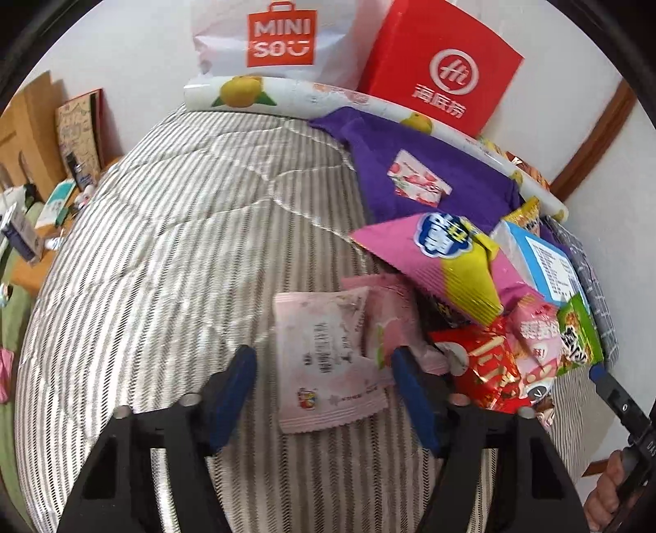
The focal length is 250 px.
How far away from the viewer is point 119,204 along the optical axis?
0.499 feet

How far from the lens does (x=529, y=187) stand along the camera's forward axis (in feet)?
1.195

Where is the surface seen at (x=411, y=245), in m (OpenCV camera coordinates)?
(0.052, -0.024, 0.143)

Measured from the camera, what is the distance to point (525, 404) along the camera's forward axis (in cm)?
10.7

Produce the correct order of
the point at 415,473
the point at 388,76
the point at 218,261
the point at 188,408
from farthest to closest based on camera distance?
the point at 388,76
the point at 218,261
the point at 415,473
the point at 188,408

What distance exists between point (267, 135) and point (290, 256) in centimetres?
18.1

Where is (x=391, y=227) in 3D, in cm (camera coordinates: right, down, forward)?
(4.5, -3.8, 15.8)

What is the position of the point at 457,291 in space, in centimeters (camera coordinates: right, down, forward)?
(7.0, 0.3, 11.9)

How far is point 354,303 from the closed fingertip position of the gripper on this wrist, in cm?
3.0

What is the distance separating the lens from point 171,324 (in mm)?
120

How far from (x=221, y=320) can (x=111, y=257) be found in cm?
9.8

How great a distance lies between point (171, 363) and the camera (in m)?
0.109

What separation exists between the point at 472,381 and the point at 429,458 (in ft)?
0.171

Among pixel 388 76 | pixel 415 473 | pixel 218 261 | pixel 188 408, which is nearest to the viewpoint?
pixel 188 408

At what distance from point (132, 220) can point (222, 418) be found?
0.166m

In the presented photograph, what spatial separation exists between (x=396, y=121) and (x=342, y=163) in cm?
13.3

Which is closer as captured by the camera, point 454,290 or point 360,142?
point 454,290

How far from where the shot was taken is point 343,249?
0.179 metres

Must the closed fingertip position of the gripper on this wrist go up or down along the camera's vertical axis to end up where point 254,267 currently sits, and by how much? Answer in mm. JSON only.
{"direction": "up", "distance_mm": 46}

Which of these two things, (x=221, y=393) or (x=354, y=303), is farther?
(x=354, y=303)

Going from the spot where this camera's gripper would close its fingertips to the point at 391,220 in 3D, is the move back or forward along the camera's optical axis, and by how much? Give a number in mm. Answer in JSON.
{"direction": "forward", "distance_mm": 36}

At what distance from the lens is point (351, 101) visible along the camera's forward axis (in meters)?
0.263

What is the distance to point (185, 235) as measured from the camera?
15.3 cm

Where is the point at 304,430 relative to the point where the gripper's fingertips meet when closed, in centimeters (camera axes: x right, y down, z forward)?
(-0.9, 3.5, -2.4)

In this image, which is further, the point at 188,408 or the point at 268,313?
the point at 268,313

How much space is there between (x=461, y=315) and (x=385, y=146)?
261 millimetres

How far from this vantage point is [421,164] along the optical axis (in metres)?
0.234
